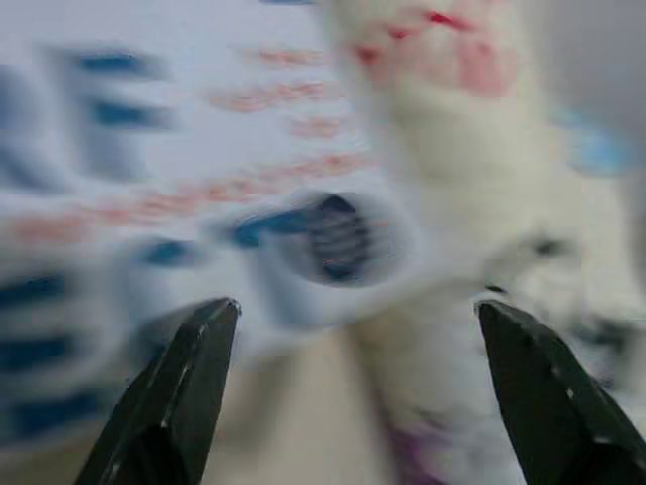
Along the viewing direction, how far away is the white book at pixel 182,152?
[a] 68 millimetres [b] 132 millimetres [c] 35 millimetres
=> b
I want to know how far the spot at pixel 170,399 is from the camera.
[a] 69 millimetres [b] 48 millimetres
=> a
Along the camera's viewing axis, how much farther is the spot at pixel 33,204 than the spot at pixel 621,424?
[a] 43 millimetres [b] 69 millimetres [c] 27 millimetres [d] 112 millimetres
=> a
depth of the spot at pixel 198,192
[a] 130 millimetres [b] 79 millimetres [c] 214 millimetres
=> a
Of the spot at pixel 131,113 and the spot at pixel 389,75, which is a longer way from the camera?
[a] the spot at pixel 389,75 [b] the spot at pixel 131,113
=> a
